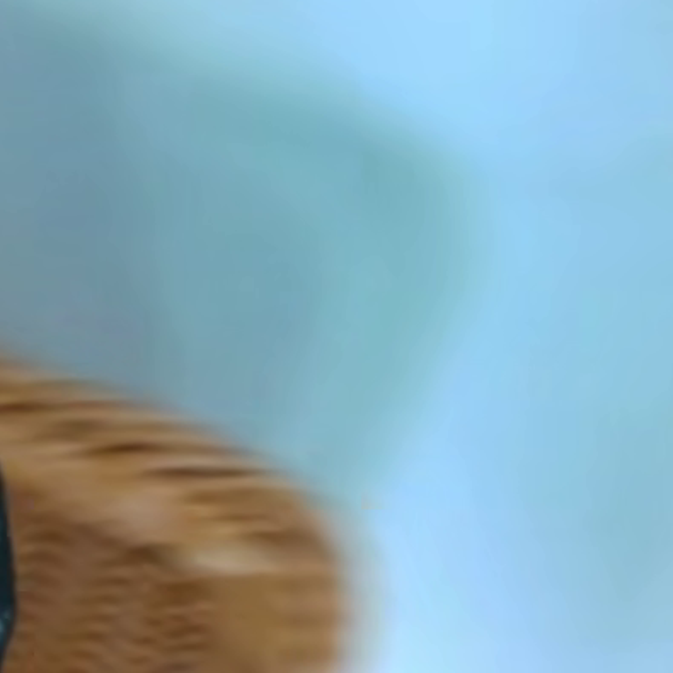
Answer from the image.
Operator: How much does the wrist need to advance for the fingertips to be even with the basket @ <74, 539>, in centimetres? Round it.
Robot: 14 cm
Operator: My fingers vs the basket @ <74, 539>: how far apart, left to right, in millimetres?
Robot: left by 84 mm
